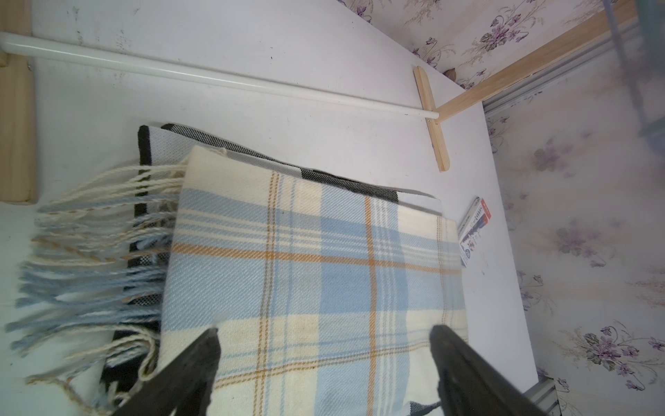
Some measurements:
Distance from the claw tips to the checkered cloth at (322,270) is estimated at 167 mm.
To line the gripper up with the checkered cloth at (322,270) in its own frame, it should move 7 mm to the left and 91 mm down.
